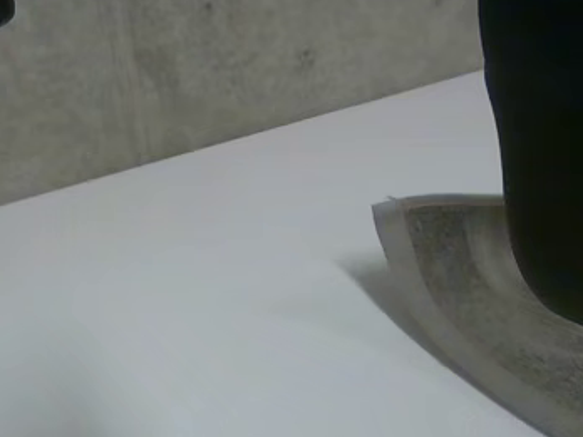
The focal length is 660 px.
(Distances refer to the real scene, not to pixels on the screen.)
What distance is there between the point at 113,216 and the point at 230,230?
120 mm

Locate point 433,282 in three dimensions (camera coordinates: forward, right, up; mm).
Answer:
(437, 91, -41)

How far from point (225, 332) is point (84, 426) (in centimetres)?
11.1

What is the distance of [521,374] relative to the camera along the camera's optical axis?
1.279 feet

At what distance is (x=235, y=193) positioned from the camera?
2.089ft

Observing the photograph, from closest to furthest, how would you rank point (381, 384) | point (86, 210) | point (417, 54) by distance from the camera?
point (381, 384), point (86, 210), point (417, 54)

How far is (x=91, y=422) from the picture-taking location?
386 millimetres

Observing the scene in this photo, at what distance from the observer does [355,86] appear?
81.7 centimetres

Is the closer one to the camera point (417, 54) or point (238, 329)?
point (238, 329)

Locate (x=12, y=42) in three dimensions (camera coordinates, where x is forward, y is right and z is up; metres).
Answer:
(0.601, -0.265, 0.167)

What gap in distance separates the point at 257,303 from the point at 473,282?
15.0cm

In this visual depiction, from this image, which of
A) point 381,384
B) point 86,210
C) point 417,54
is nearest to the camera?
point 381,384

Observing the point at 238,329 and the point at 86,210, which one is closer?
the point at 238,329

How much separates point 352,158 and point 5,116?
351mm

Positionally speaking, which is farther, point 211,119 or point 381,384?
point 211,119

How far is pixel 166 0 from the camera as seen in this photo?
26.00 inches

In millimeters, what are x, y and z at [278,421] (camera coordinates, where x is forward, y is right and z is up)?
(380, -8, -115)

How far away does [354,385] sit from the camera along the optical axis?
0.40m

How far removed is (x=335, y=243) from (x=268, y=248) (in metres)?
0.06

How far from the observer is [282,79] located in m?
0.76

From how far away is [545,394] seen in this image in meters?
0.38

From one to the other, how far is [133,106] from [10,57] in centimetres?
13.2

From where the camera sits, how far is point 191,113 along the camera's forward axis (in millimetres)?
720
